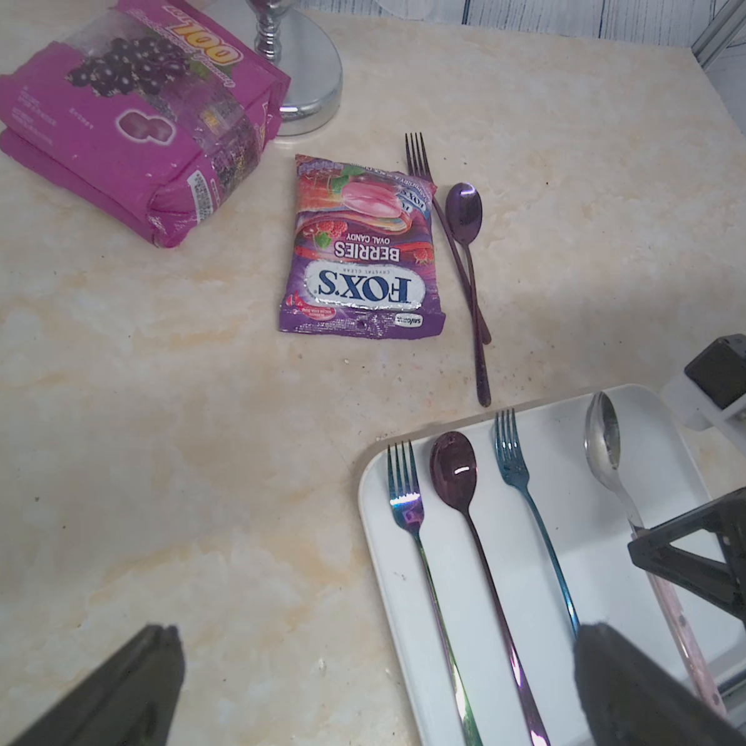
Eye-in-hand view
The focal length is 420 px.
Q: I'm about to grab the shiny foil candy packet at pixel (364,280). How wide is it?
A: 0.112 meters
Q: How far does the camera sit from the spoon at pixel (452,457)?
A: 0.300 meters
